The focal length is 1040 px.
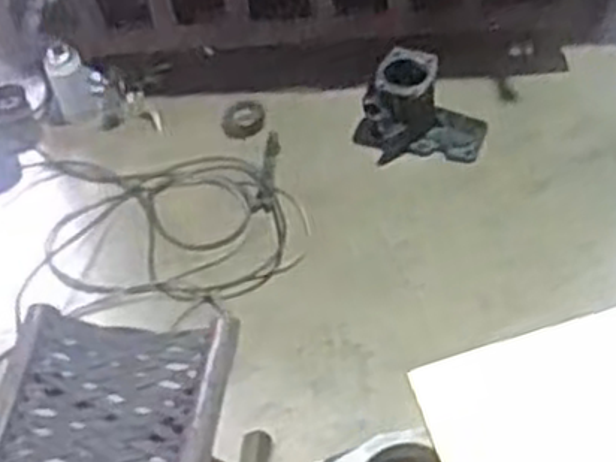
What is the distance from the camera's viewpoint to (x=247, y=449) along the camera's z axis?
4.566 feet

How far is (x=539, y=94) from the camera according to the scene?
1744 millimetres

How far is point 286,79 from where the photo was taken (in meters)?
1.784

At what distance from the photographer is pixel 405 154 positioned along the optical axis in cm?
170.0

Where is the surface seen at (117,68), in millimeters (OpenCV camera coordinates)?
(-328, -281, 1818)

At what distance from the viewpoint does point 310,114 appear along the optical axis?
177.4 centimetres

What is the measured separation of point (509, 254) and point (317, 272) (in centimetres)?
29.3

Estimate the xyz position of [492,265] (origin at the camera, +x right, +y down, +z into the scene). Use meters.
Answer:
(0.280, 0.052, 1.562)

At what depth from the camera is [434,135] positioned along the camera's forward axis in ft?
5.559

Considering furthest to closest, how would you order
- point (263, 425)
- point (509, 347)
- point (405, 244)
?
point (405, 244) → point (263, 425) → point (509, 347)

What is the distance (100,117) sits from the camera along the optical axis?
1.816m

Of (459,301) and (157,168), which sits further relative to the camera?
(157,168)

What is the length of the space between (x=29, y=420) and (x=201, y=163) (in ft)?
2.227

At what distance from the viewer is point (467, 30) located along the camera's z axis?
174.4 cm

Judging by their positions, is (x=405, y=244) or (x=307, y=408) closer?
(x=307, y=408)

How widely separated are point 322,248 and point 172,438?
0.570 m

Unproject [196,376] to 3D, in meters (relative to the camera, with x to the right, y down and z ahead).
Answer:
(-0.122, 0.160, 1.147)

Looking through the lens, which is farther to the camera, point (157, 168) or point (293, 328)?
point (157, 168)

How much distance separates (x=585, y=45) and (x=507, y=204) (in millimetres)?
365

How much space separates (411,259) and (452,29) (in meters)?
0.420

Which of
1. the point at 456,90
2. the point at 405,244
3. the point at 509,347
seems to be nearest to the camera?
the point at 509,347

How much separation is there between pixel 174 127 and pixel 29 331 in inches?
25.06

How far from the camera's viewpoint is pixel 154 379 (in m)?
1.151
